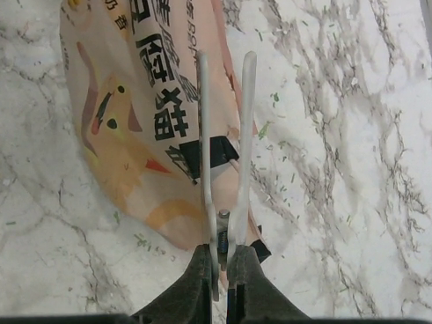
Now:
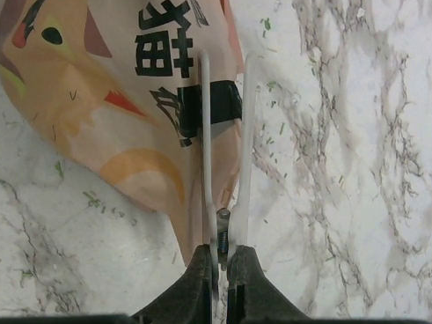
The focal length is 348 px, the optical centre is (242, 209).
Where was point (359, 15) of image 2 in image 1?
[353, 83]
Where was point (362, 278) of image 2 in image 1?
[376, 308]
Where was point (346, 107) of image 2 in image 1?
[348, 157]
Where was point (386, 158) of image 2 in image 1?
[390, 198]
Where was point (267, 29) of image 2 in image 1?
[276, 101]
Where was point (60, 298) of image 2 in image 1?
hidden
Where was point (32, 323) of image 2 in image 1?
on the gripper
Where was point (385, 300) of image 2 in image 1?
out of view
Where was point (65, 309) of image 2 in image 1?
out of view
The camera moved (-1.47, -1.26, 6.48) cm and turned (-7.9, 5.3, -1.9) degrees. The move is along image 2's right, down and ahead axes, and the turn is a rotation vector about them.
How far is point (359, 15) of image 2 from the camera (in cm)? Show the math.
Match in image 1: (353, 83)
Lens distortion: small
Corrected for the turn = (353, 83) rotated by (7.9, -5.3, 1.9) degrees = (329, 33)
Disparity in x = 329 - 359 = -30 px
Pixels from centre = 329 - 242 = 87 px
Depth = (focal length * move right - pixels from centre * move ahead) / disparity = (348 * (-1.47) - 87 * 6.48) / (-30) = (-511.56 - 563.76) / (-30) = -1075.32 / (-30) = 35.8 cm
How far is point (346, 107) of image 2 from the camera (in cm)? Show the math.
Match in image 1: (348, 157)
Lens distortion: small
Corrected for the turn = (348, 157) rotated by (7.9, -5.3, 1.9) degrees = (319, 112)
Disparity in x = 319 - 346 = -27 px
Pixels from centre = 319 - 242 = 77 px
Depth = (focal length * move right - pixels from centre * move ahead) / disparity = (348 * (-1.47) - 77 * 6.48) / (-27) = (-511.56 - 498.96) / (-27) = -1010.52 / (-27) = 37.4 cm
